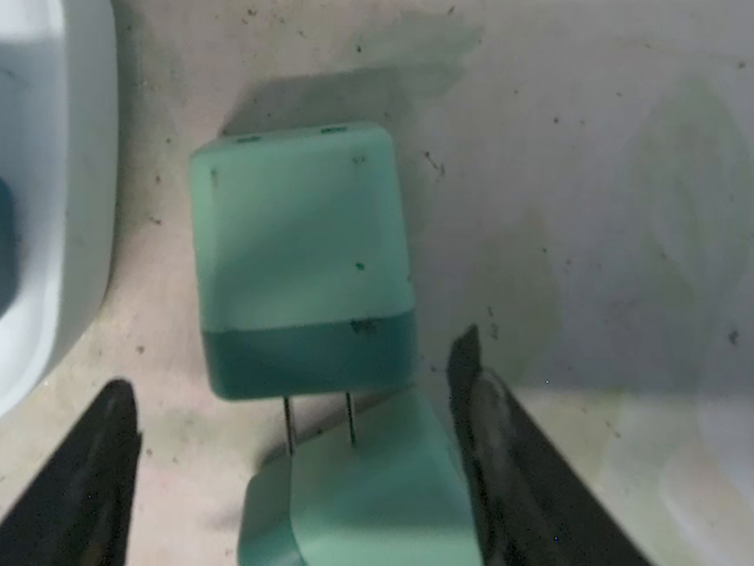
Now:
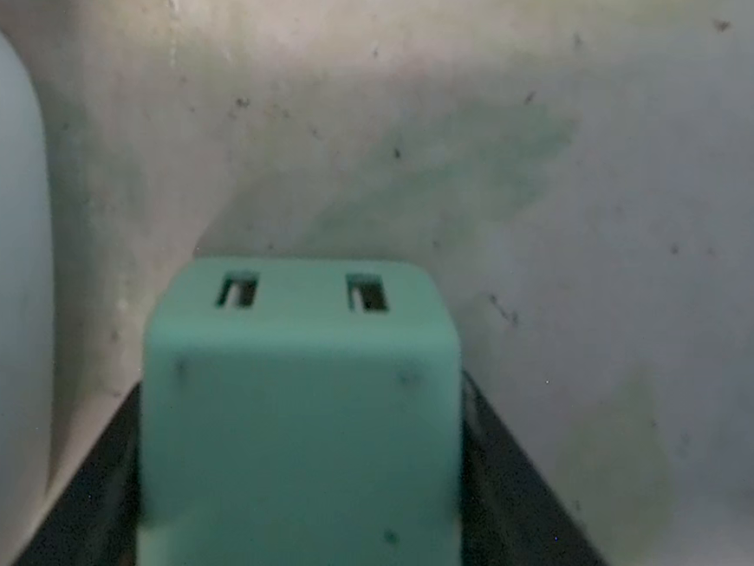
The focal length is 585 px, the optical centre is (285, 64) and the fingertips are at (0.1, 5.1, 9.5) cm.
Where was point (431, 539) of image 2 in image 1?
[386, 266]
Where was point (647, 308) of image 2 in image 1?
[538, 163]
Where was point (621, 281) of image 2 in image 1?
[518, 142]
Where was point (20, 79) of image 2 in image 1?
out of view
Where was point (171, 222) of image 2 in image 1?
[200, 96]
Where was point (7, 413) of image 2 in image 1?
[90, 200]
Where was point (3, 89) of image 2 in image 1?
out of view
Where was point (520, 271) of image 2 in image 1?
[446, 134]
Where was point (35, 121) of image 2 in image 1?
[111, 19]
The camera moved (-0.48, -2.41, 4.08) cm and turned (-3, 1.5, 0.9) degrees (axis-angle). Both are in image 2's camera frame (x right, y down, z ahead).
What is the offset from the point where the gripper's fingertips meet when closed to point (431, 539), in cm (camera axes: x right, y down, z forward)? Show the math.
In image 1: (386, 266)
Lens distortion: small
With the camera's turn undone = (386, 266) rotated by (3, -1.5, -0.9) degrees = (372, 230)
Shift in y = 230 - 539 = -309 px
Pixels from centre = 230 - 64 = 166 px
Depth = (focal length * move down - pixels from centre * move ahead) / shift = (585 * (-2.41) - 166 * 4.08) / (-309) = (-1409.85 - 677.28) / (-309) = -2087.13 / (-309) = 6.8 cm
Right of the camera: about 1.7 cm
Down from the camera: about 5.1 cm
Offset = (right, down, depth) - fingertips = (1.7, 5.1, 6.8) - (0.1, 5.1, 9.5) = (1.6, 0.0, -2.7) cm
Would the fingertips close on that exact spot? maybe
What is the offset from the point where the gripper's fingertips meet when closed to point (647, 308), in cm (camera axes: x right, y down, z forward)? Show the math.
In image 1: (538, 163)
Lens distortion: small
With the camera's turn undone = (538, 163) rotated by (3, -1.5, -0.9) degrees = (520, 127)
Shift in y = 127 - 308 = -181 px
Pixels from centre = 127 - 64 = 63 px
Depth = (focal length * move down - pixels from centre * move ahead) / shift = (585 * (-2.41) - 63 * 4.08) / (-181) = (-1409.85 - 257.04) / (-181) = -1666.89 / (-181) = 9.2 cm
Right of the camera: about 5.7 cm
Down from the camera: about 3.6 cm
Offset = (right, down, depth) - fingertips = (5.7, 3.6, 9.2) - (0.1, 5.1, 9.5) = (5.6, -1.5, -0.3) cm
Would the fingertips close on that exact spot? no
